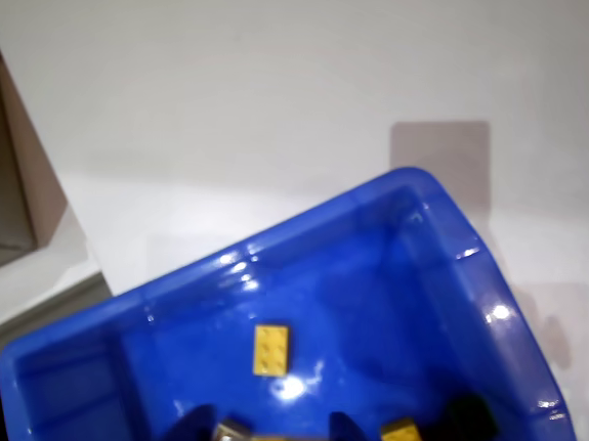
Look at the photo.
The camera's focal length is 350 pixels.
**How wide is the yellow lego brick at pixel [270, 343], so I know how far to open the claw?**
Roughly 1.7 cm

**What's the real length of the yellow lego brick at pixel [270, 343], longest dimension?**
Roughly 2.7 cm

